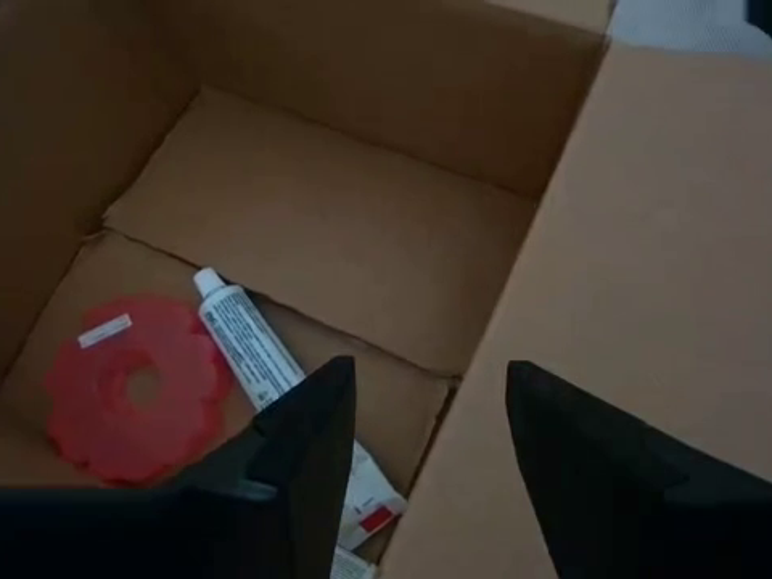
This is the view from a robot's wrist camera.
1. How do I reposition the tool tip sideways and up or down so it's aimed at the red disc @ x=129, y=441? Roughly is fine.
left: 17 cm, then down: 14 cm
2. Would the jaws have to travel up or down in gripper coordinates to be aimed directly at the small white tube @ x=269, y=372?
down
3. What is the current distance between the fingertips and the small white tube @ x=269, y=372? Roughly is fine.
23 cm
